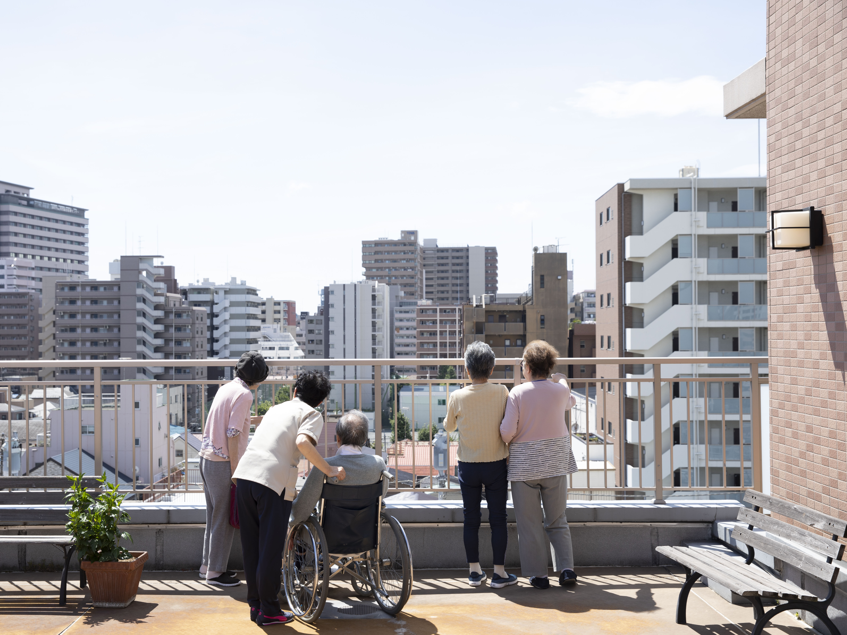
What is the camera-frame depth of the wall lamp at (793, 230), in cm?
434.4
